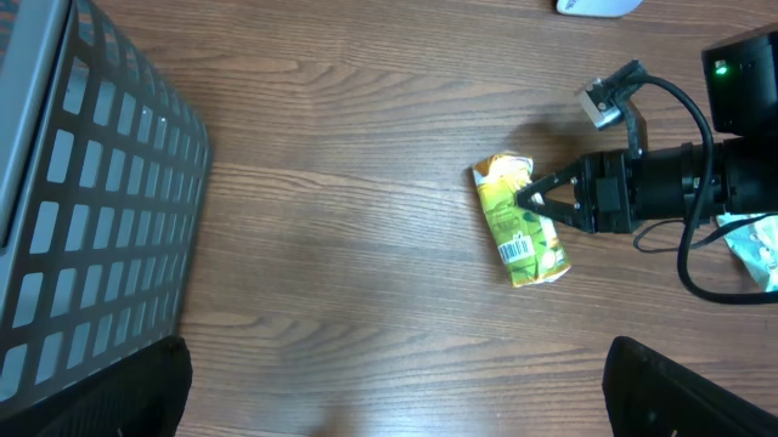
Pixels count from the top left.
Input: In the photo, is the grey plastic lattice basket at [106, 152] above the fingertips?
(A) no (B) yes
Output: (B) yes
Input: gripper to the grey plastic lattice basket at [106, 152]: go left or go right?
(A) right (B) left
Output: (B) left
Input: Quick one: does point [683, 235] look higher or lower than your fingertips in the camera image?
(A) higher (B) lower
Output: (A) higher
